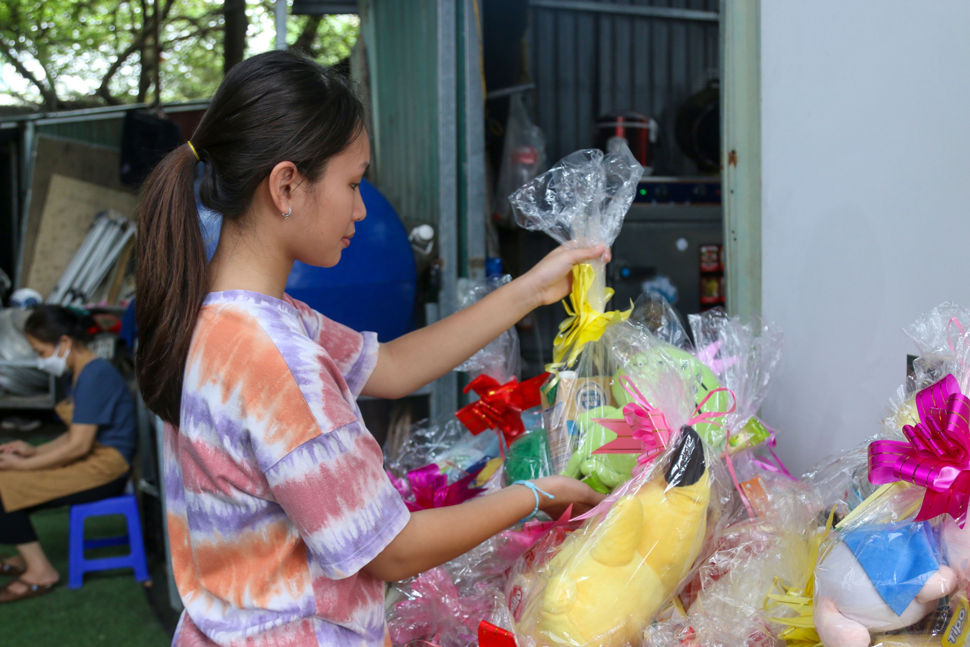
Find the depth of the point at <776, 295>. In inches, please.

About 46.4 in

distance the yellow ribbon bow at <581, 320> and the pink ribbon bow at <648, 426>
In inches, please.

About 7.0 in

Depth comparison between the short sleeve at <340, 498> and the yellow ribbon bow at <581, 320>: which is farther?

The yellow ribbon bow

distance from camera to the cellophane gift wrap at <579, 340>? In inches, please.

About 42.6 in

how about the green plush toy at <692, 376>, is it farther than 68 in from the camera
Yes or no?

No

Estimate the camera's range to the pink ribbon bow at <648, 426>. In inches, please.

About 37.5 in

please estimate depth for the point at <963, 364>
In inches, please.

About 31.2 in

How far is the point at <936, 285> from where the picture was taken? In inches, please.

About 36.9 in

